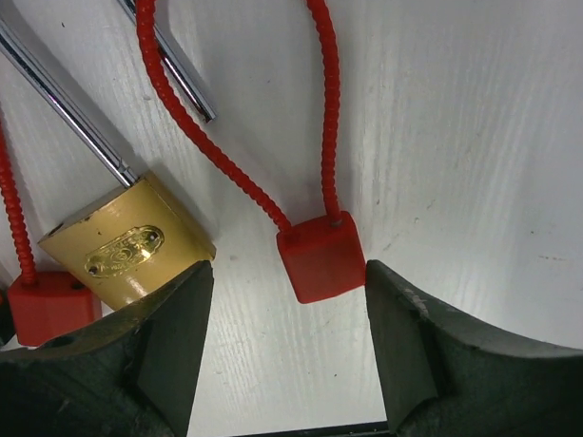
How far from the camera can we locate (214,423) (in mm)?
243

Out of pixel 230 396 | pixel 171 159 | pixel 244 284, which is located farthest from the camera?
pixel 230 396

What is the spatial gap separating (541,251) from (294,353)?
0.453ft

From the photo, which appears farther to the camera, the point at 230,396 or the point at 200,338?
the point at 230,396

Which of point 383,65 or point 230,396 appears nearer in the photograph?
point 383,65

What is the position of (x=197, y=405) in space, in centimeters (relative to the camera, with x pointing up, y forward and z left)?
(-11.8, 23.2, 5.9)

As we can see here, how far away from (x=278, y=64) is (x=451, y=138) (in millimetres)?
73

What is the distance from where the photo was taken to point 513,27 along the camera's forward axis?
0.414ft

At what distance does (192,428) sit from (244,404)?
0.149ft

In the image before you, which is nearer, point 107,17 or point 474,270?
point 107,17

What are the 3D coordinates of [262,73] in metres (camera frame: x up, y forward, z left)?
(0.051, 0.131, 0.010)

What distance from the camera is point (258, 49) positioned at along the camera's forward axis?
127 mm

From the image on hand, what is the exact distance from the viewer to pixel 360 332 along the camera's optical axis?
202mm

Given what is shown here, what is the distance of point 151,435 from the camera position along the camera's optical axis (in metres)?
0.08

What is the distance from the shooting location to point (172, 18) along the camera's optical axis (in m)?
0.12

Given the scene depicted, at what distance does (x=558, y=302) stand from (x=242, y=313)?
17.0 centimetres

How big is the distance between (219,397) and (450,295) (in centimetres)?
15.0

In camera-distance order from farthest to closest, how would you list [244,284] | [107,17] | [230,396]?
[230,396]
[244,284]
[107,17]

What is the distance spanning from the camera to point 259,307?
7.46 inches

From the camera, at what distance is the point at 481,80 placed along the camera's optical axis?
135 millimetres

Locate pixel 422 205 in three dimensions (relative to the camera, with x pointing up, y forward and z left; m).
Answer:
(0.006, 0.162, -0.057)

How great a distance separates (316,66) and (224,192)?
6.1 cm

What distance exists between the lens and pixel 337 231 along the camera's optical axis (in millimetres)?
149
